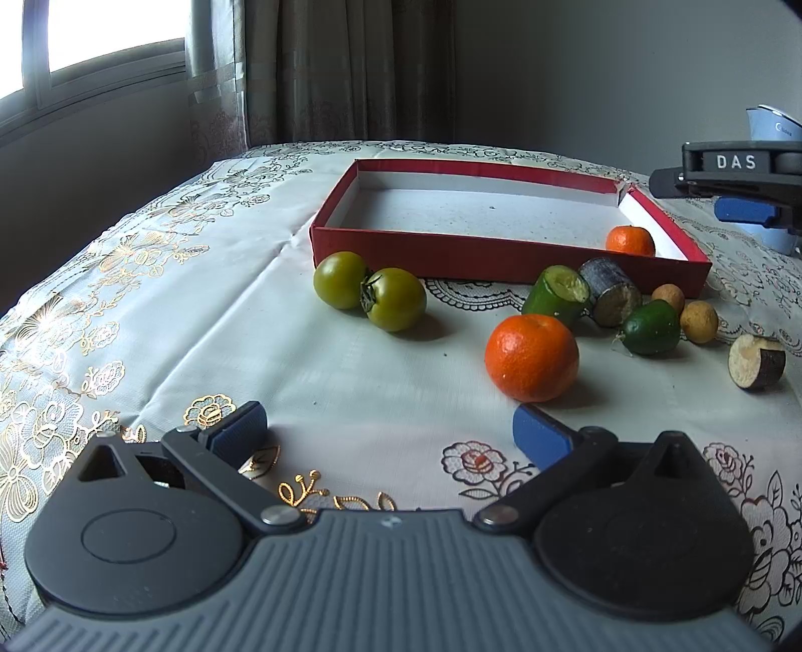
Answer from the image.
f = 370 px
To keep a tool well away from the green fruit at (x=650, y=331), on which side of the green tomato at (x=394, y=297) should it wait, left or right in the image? Left
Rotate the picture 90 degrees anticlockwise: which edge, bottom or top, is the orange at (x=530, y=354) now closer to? Top
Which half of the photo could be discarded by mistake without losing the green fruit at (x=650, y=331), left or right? Left
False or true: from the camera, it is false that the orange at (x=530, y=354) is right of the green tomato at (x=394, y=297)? False
